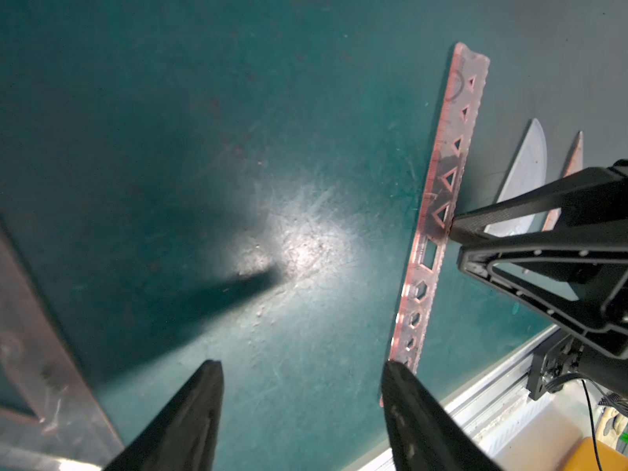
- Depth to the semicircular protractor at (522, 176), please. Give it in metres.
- That's 0.199 meters.
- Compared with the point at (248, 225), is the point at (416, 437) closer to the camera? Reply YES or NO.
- YES.
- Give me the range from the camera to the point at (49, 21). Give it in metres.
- Approximately 0.065 meters.
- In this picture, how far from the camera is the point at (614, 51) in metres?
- About 0.221 meters from the camera.
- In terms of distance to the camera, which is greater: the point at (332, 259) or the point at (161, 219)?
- The point at (332, 259) is further.
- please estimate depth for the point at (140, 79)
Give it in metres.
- 0.077 meters, roughly.
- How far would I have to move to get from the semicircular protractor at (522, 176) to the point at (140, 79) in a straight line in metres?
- I'd say 0.240 meters.
